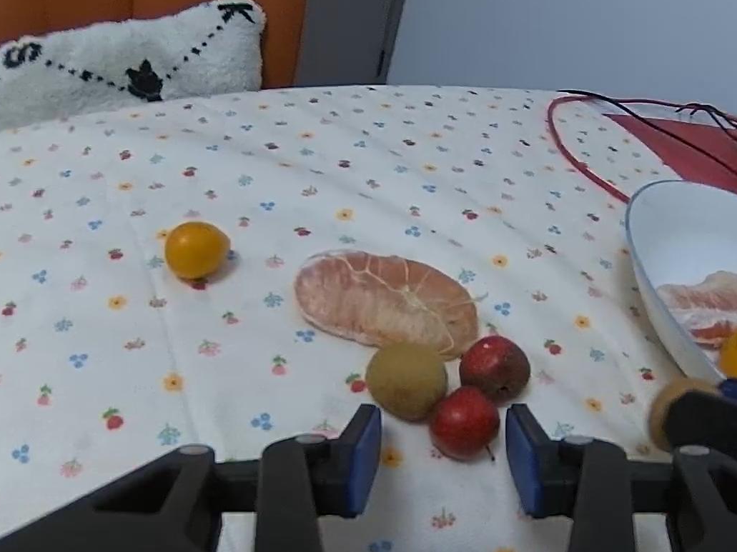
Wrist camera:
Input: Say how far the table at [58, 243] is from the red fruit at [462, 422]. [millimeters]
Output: Around 198 millimeters.
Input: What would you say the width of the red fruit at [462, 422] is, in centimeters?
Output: Around 2.4 centimeters.
